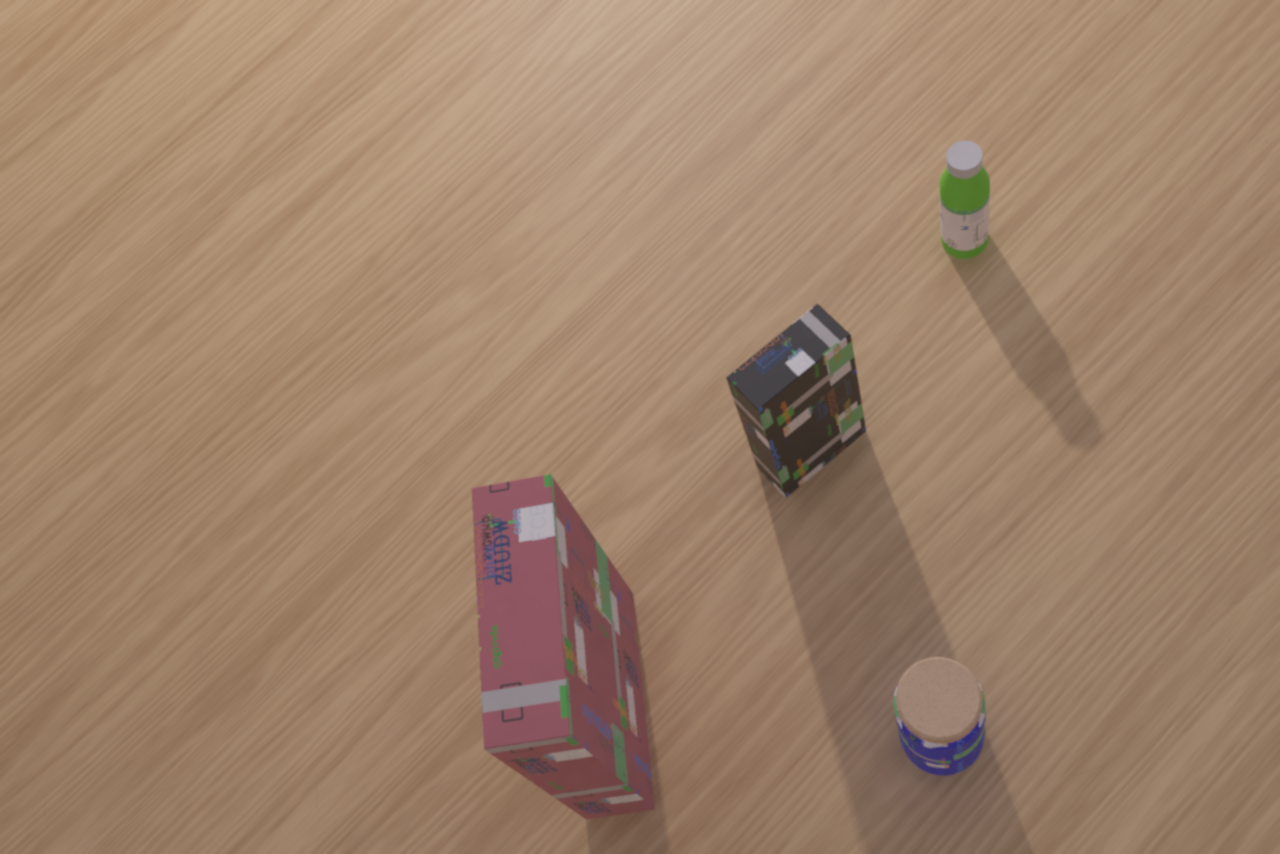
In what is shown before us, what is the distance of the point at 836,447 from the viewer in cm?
122.7

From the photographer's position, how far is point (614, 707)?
105.7 centimetres

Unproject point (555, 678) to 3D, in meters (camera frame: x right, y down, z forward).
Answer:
(-0.056, 0.167, 0.920)

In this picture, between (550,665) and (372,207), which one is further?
(372,207)

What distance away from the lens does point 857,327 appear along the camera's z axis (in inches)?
50.85

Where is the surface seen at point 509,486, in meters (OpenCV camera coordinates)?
(-0.093, 0.042, 0.988)

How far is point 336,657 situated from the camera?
1.263m

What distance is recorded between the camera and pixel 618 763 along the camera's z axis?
3.393 ft

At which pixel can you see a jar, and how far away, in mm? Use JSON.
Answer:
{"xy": [940, 716], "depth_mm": 1005}

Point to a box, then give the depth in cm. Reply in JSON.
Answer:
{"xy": [558, 652], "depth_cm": 92.7}

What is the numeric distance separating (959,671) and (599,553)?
0.292 meters

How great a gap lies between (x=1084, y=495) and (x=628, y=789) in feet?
1.505

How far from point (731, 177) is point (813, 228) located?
0.348 feet

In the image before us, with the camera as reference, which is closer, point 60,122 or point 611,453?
point 611,453

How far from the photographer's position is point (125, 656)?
1309 mm

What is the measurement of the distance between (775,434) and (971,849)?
0.358 metres

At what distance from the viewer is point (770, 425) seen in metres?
1.107

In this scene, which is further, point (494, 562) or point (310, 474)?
point (310, 474)

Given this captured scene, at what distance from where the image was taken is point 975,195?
3.973ft
